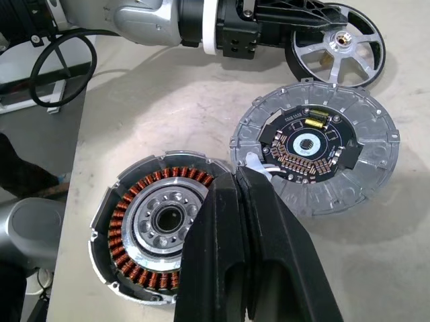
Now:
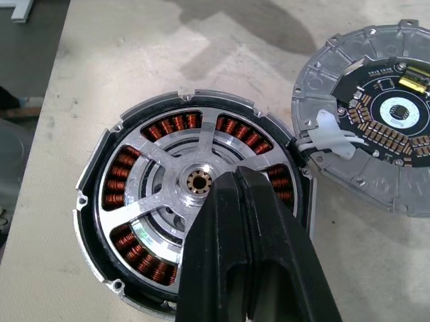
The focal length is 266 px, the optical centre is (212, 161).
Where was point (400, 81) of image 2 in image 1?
[305, 121]
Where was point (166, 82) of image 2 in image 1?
[153, 148]
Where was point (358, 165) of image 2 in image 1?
[276, 187]
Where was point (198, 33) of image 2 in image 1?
[174, 107]
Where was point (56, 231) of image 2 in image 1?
[84, 271]
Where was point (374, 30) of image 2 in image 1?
[283, 89]
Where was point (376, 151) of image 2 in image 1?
[290, 175]
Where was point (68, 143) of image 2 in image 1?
[89, 206]
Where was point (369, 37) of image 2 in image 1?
[281, 95]
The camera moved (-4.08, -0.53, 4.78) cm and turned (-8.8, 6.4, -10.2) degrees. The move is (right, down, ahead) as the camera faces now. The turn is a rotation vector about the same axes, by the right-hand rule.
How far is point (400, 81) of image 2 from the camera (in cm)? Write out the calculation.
Match in image 1: (305, 121)
Lens distortion: small
With the camera's turn undone = (305, 121) rotated by (8.8, -6.4, 10.2) degrees = (284, 95)
Shift in x = 284 - 400 = -116 px
Pixels from centre = 284 - 212 = 72 px
Depth = (focal length · move right - pixels from centre · move ahead) / shift = (266 · (-4.08) - 72 · 4.78) / (-116) = (-1085.28 - 344.16) / (-116) = -1429.44 / (-116) = 12.3 cm
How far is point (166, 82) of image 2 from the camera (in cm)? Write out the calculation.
Match in image 1: (153, 148)
Lens distortion: small
With the camera's turn undone = (153, 148) rotated by (8.8, -6.4, 10.2) degrees = (126, 92)
Shift in x = 126 - 166 = -40 px
Pixels from centre = 126 - 212 = -86 px
Depth = (focal length · move right - pixels from centre · move ahead) / shift = (266 · (-4.08) - (-86) · 4.78) / (-40) = (-1085.28 - (-411.08)) / (-40) = -674.2 / (-40) = 16.9 cm
